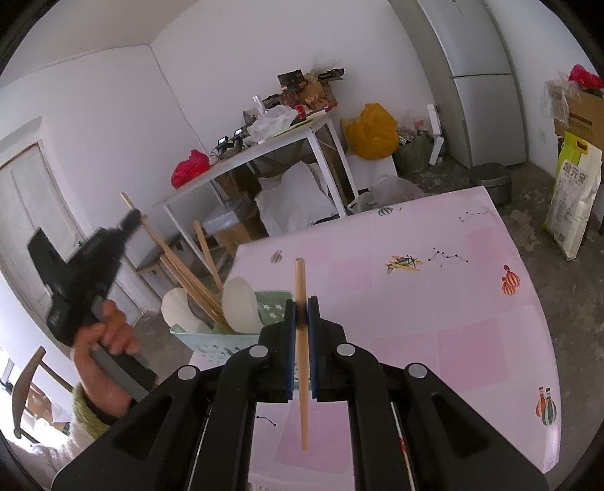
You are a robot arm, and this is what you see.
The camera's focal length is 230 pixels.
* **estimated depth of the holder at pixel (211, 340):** 24.2 cm.
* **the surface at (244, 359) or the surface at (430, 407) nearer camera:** The surface at (430, 407).
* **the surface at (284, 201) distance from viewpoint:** 164.7 cm.
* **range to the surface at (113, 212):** 145.2 cm.
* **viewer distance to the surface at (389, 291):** 36.0 cm.
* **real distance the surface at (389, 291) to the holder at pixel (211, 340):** 27.9 cm.
